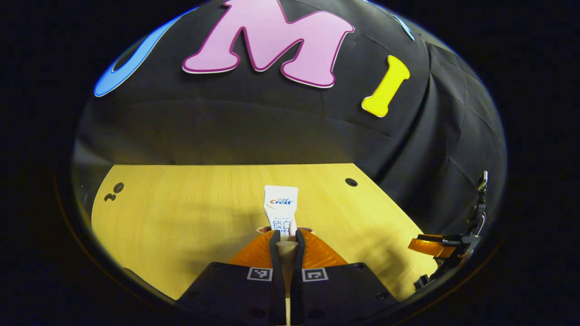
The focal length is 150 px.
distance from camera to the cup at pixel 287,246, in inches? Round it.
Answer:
4 in
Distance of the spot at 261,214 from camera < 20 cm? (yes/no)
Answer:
No
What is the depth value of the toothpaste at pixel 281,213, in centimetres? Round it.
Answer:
15 cm
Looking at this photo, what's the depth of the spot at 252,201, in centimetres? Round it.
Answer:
36 cm
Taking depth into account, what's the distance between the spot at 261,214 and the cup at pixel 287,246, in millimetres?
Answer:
249 mm
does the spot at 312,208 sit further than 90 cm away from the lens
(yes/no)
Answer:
No
